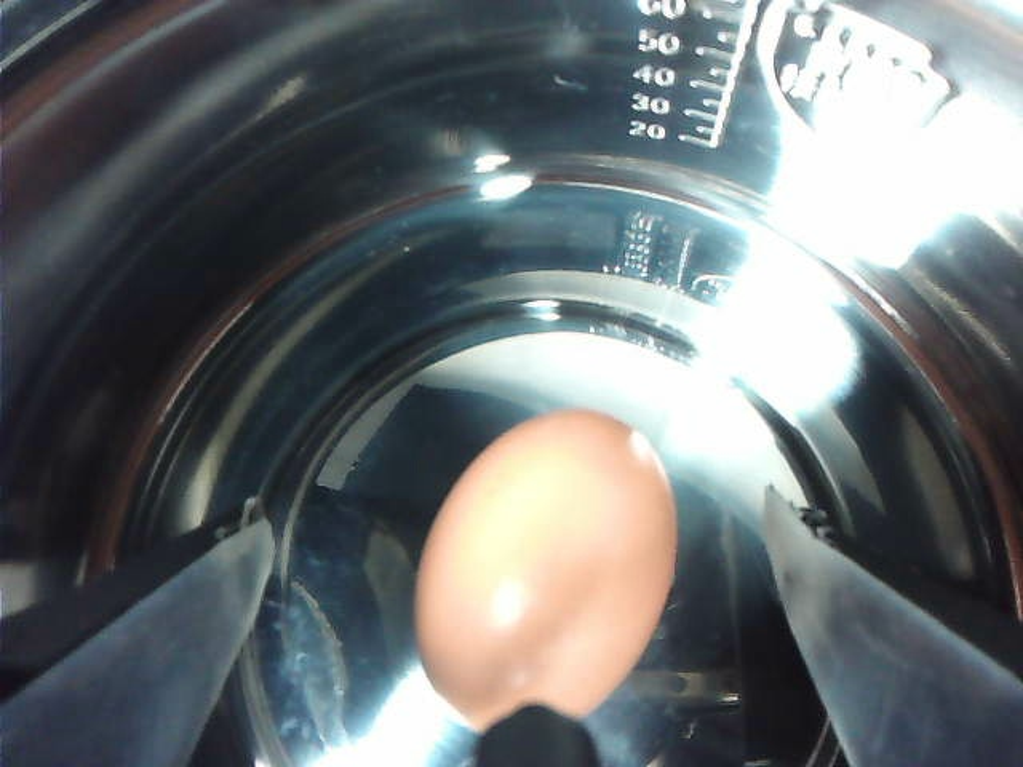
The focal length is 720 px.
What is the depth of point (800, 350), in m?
0.135
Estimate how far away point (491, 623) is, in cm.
11.8
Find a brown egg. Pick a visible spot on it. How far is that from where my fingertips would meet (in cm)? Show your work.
Where the fingertips would meet: at (523, 520), depth ≈ 13.4 cm
Brown egg: at (549, 563), depth ≈ 12.0 cm
Ahead = object depth − fingertip depth = 12.0 − 13.4 = -1.4 cm
Right of the fingertips ≈ 0.4 cm
Down from the fingertips ≈ 0.5 cm
Straight-line distance = √(ahead² + right² + down²) = √((-1.4)² + 0.4² + 0.5²) = 1.5 cm
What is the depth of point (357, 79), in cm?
12.5
